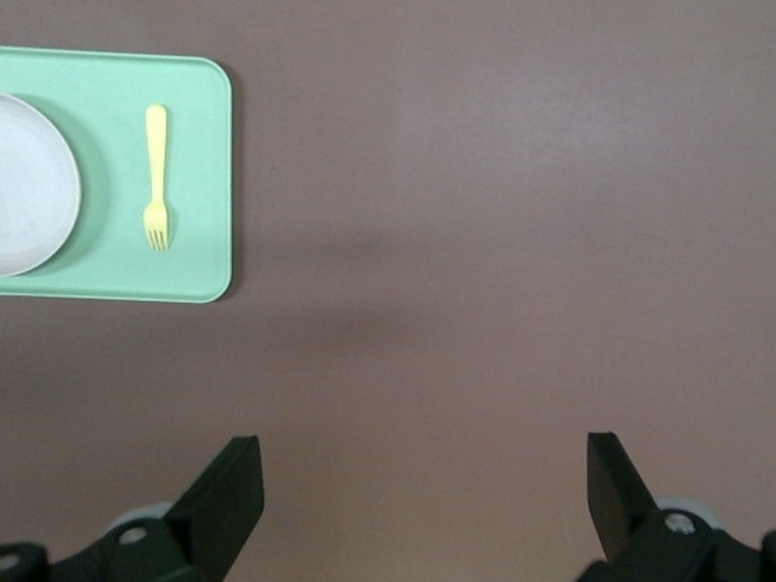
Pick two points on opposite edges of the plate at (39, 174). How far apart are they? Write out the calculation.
Physical size ≈ 16.2 cm
Opposite edges: (40, 113), (40, 264)
Size in the image = 264 - 113 = 151 px
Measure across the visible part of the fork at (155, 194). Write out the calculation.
Physical size ≈ 15.7 cm
Opposite edges: (154, 105), (156, 250)
Size in the image = sqrt((156 - 154)^2 + (250 - 105)^2) = 145 px
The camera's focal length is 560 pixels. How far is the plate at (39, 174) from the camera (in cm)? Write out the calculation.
Distance from the camera = focal length * physical size / size in the image = 560 * 16.2 / 151 = 60.1 cm
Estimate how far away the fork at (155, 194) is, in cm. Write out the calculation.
Distance from the camera = focal length * physical size / size in the image = 560 * 15.7 / 145 = 60.6 cm
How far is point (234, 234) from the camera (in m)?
0.62
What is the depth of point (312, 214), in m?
0.61
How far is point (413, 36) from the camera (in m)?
0.59
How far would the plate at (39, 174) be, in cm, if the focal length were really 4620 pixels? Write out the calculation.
Distance from the camera = focal length * physical size / size in the image = 4620 * 16.2 / 151 = 495.7 cm
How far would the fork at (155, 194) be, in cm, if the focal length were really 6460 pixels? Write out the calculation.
Distance from the camera = focal length * physical size / size in the image = 6460 * 15.7 / 145 = 699.5 cm
